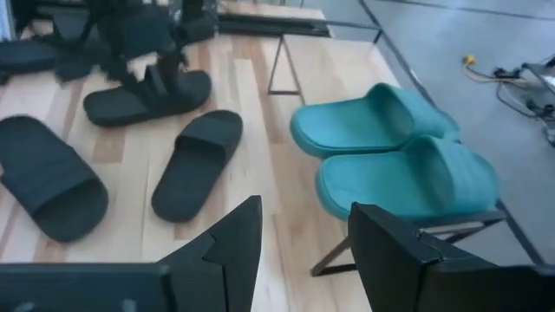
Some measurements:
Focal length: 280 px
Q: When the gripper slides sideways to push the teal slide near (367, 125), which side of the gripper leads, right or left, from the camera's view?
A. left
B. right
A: B.
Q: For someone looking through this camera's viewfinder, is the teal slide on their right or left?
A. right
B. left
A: A.
